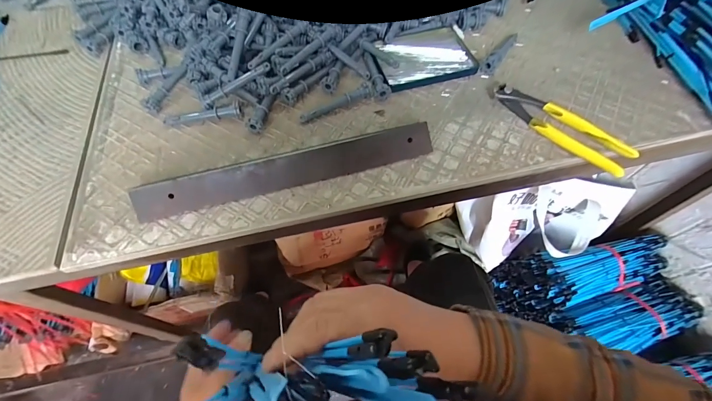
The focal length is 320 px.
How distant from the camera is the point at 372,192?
0.345m

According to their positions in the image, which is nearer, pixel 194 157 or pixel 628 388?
pixel 628 388

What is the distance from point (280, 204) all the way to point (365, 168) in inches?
3.95

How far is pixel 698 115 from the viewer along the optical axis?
389 millimetres

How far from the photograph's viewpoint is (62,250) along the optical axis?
31.6cm

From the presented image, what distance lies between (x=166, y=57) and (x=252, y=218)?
304 millimetres

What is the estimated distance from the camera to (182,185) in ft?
1.072

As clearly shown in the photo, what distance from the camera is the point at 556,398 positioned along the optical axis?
20.1 centimetres

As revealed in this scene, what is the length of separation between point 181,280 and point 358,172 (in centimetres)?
72.2

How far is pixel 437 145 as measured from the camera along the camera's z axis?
376 millimetres

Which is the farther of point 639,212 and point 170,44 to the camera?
point 639,212

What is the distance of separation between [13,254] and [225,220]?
20.1cm

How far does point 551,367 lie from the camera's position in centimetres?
20.5

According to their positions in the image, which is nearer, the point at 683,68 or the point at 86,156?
the point at 86,156

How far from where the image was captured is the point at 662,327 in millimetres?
624

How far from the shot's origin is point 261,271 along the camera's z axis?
40.97 inches

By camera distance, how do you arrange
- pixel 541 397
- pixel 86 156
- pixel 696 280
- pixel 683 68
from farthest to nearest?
pixel 696 280
pixel 683 68
pixel 86 156
pixel 541 397

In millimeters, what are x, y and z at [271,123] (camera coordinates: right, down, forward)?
(-104, -94, 396)

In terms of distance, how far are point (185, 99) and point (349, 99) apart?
21.4 centimetres

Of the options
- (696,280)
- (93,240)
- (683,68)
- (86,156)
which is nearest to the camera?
(93,240)

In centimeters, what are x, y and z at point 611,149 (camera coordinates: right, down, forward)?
(28.9, -5.7, 36.6)

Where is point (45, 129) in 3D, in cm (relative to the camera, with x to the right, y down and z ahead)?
(-37.6, -8.6, 39.2)

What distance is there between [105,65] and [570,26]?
676 millimetres
